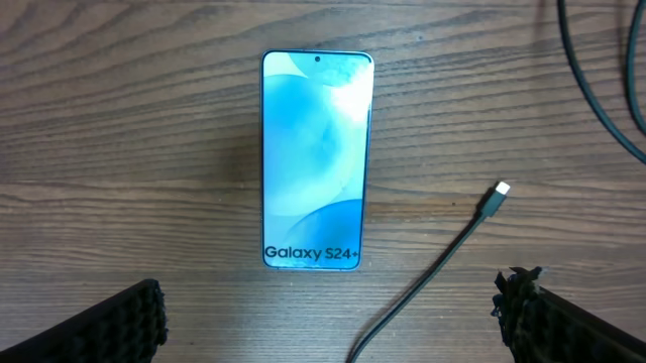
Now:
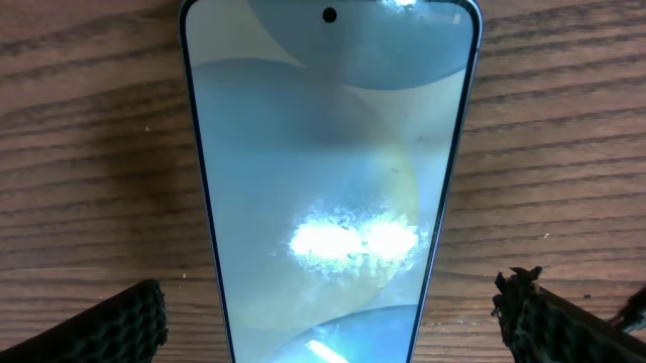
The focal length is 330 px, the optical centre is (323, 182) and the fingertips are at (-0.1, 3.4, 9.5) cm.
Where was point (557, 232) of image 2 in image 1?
[428, 162]
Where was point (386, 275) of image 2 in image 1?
[344, 181]
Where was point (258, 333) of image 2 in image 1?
[279, 218]
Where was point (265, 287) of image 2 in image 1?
[285, 189]
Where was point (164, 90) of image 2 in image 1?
[248, 88]
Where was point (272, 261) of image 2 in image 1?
[289, 173]
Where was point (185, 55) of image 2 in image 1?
[262, 72]
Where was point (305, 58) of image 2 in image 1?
[308, 75]
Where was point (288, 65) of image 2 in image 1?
[302, 77]
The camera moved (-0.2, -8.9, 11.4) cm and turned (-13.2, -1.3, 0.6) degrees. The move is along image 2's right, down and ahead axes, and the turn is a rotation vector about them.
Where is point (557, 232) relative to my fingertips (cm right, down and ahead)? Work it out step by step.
In image 1: (428, 162)
Lens distortion: small
Corrected for the turn = (428, 162) rotated by (13.2, 1.3, -0.6) degrees = (440, 81)
Shift in y = 81 - 232 = -151 px
Pixels from centre = 81 - 182 = -101 px
Depth = (focal length * move down - pixels from centre * move ahead) / shift = (330 * (-8.9) - (-101) * 11.4) / (-151) = (-2937 - (-1151.4)) / (-151) = -1785.6 / (-151) = 11.8 cm
Right of the camera ~ 8.5 cm
Down from the camera ~ 1.8 cm
From the fingertips = (right, down, depth) - fingertips = (8.5, 1.8, 11.8) - (-0.1, 3.4, 9.5) = (8.6, -1.6, 2.3) cm
Between the fingers? no
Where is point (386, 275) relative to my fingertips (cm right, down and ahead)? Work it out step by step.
In image 1: (344, 181)
Lens distortion: small
Corrected for the turn = (344, 181) rotated by (13.2, 1.3, -0.6) degrees = (352, 103)
Shift in y = 103 - 275 = -172 px
Pixels from centre = 103 - 182 = -79 px
Depth = (focal length * move down - pixels from centre * move ahead) / shift = (330 * (-8.9) - (-79) * 11.4) / (-172) = (-2937 - (-900.6)) / (-172) = -2036.4 / (-172) = 11.8 cm
Right of the camera = (x - centre x) * depth / focal length = (386 - 323) * 11.8 / 330 = 2.3 cm
Down from the camera = (y - centre y) * depth / focal length = (275 - 182) * 11.8 / 330 = 3.3 cm
From the fingertips = (right, down, depth) - fingertips = (2.3, 3.3, 11.8) - (-0.1, 3.4, 9.5) = (2.4, -0.1, 2.3) cm
Between the fingers? no
